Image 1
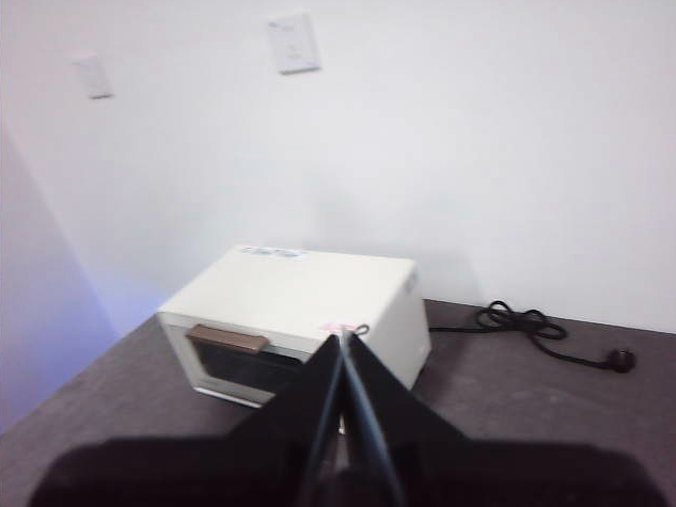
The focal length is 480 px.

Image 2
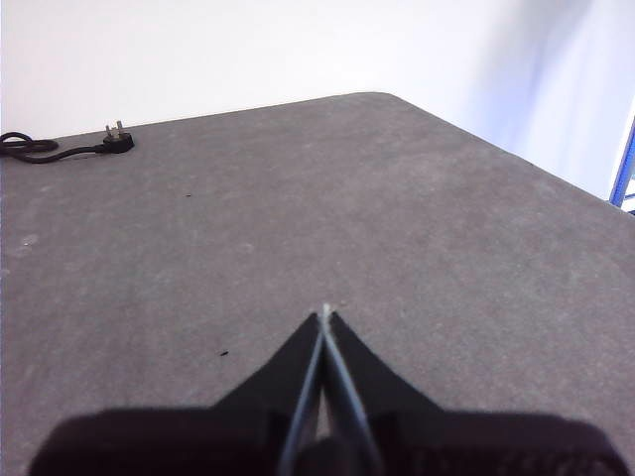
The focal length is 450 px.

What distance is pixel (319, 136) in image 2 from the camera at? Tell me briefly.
It's 0.621 m away.
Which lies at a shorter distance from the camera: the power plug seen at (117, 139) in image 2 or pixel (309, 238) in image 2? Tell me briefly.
I'd say pixel (309, 238) in image 2.
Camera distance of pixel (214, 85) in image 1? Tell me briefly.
0.929 m.
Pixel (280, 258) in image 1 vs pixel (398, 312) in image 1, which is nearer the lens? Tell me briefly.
Pixel (398, 312) in image 1 sits closer.
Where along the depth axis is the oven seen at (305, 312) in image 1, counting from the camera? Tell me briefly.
I'd say 0.662 m.
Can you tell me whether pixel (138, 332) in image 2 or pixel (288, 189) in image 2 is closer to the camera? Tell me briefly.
Pixel (138, 332) in image 2 is nearer the lens.
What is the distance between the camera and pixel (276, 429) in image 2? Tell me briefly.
0.063 m or so.
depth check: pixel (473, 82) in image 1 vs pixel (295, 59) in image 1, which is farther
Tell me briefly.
That's pixel (295, 59) in image 1.
